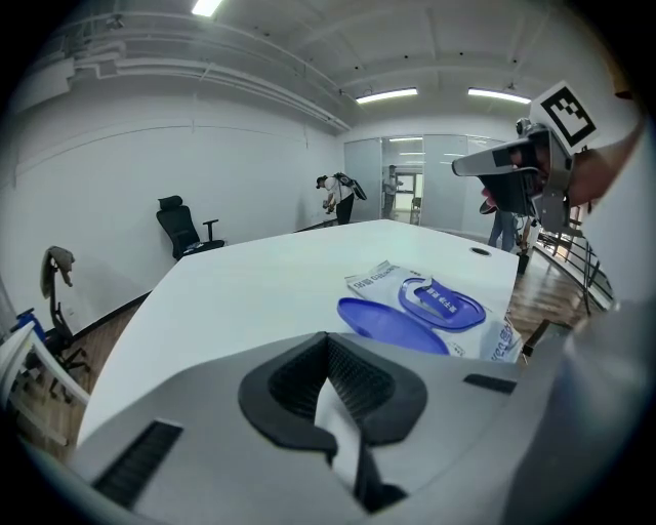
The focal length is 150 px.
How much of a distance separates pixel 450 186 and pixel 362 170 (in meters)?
2.331

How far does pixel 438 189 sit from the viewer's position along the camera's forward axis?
3.081m

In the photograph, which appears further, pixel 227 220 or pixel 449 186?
pixel 449 186

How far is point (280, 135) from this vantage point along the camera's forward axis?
246.6 cm

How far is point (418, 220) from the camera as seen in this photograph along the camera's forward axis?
12.101ft

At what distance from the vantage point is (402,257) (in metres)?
0.317

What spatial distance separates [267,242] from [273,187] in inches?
105.01

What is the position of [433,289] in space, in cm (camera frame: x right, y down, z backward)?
(12.3, 3.4, -15.7)

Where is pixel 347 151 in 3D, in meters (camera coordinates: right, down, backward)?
(0.631, -3.148, -3.912)

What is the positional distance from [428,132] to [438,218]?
2.131m

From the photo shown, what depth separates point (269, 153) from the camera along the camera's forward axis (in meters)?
2.397

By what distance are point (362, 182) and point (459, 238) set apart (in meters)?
4.301

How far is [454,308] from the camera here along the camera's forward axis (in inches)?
5.33

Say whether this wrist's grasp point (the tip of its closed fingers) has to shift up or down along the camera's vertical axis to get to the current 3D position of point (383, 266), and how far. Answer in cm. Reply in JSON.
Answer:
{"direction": "up", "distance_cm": 4.4}

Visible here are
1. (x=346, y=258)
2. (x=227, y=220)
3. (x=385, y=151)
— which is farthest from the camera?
(x=385, y=151)

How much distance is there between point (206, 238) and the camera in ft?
6.261

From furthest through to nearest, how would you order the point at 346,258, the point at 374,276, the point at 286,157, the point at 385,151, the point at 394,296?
1. the point at 385,151
2. the point at 286,157
3. the point at 346,258
4. the point at 374,276
5. the point at 394,296

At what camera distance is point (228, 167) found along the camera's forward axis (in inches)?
75.05

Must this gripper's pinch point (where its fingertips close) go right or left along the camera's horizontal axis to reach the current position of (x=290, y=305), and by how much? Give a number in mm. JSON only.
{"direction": "left", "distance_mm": 55}

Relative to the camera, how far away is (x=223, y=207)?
2035 mm

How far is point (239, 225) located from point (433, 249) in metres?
2.653

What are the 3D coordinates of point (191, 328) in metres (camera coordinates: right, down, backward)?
(-0.172, 0.087, -0.151)

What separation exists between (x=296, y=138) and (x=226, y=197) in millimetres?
2032

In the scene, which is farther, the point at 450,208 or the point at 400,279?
the point at 450,208

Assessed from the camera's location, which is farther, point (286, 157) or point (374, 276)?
point (286, 157)

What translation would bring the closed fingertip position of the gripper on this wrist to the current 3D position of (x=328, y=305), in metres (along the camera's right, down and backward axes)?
(-0.005, 0.005, -0.087)

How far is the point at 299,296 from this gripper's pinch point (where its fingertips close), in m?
0.116
